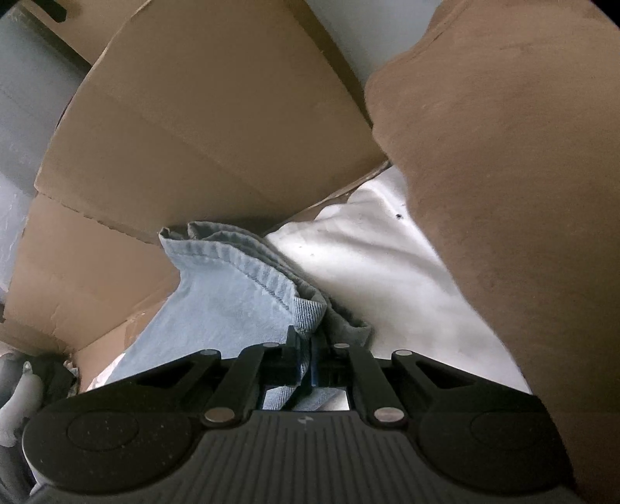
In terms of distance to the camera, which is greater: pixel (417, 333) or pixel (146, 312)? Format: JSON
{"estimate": "pixel (146, 312)"}
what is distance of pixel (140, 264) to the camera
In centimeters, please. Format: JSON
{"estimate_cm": 27.1}
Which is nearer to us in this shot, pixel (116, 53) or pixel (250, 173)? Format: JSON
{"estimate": "pixel (116, 53)"}
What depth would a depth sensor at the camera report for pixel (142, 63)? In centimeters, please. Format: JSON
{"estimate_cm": 11.8}
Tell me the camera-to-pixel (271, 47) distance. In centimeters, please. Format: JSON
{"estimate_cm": 12.9}
